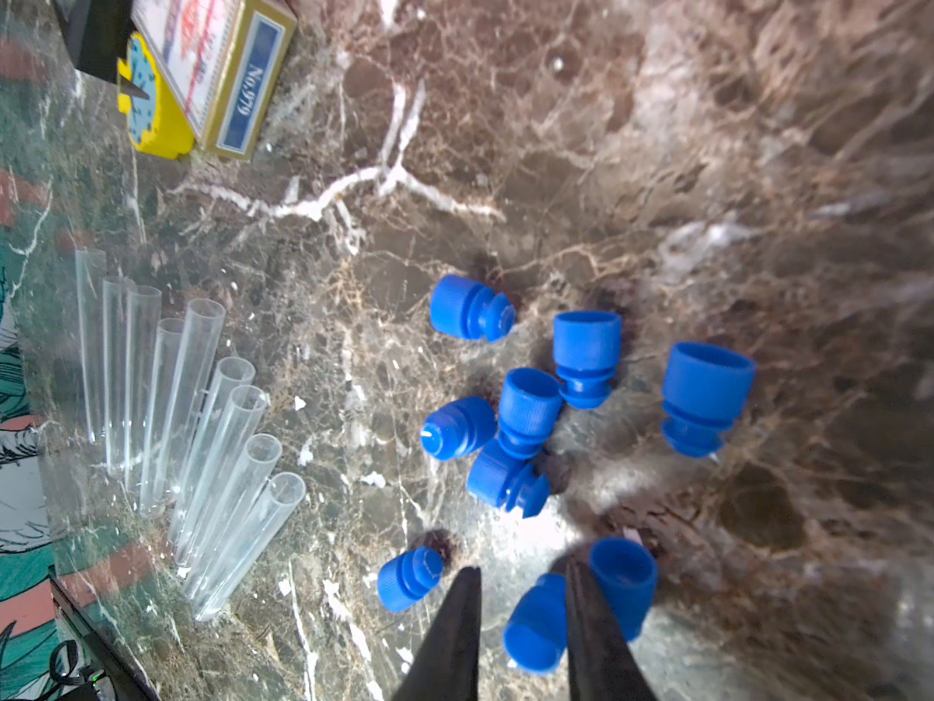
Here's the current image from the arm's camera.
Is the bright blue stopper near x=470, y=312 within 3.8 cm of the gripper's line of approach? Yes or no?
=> no
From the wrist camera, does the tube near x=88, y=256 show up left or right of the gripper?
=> left
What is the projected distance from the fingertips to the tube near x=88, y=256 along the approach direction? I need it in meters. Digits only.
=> 0.235
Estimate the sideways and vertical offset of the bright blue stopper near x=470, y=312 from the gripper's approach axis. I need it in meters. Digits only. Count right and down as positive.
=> -0.013, -0.052
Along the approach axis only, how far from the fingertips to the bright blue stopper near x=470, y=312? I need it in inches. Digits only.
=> 1.4
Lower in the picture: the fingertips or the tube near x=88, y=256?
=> the fingertips
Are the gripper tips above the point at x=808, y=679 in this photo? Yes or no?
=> yes
